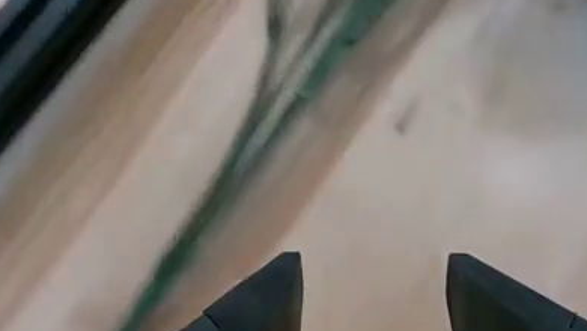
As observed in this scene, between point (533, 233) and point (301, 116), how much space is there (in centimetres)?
9.1

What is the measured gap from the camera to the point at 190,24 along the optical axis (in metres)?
0.185

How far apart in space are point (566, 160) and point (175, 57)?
145 mm

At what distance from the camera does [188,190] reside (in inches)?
6.80

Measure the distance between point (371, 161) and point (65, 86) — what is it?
0.113 meters

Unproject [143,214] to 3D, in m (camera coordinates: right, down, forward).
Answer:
(-0.051, 0.017, 0.172)

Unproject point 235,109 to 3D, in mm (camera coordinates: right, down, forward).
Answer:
(-20, -20, 177)

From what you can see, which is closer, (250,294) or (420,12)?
(250,294)

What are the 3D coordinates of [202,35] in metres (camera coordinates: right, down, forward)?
(-0.033, -0.047, 0.184)

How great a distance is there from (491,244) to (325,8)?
0.341 ft

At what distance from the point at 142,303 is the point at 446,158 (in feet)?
0.379

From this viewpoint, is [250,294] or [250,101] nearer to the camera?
[250,294]

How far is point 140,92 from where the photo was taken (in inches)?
7.13

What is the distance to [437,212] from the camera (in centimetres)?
16.5

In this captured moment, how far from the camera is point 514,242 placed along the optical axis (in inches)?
6.36

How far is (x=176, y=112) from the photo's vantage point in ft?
0.587

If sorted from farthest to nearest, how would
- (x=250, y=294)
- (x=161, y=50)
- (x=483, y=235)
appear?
(x=161, y=50), (x=483, y=235), (x=250, y=294)

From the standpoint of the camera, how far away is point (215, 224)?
6.68 inches

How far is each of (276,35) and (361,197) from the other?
67mm

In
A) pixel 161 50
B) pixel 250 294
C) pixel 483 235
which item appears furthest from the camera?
pixel 161 50

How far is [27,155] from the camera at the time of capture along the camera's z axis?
0.179 m

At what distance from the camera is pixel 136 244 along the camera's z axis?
0.558 ft
